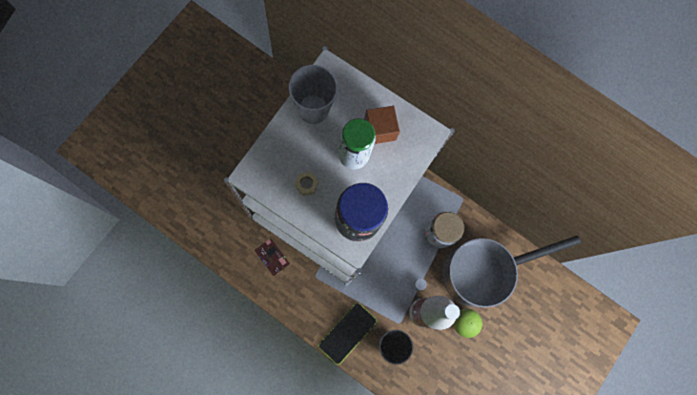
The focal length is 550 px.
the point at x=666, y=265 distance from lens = 2.46 meters.
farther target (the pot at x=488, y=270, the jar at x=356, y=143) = The pot.
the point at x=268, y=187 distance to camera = 1.04 meters.
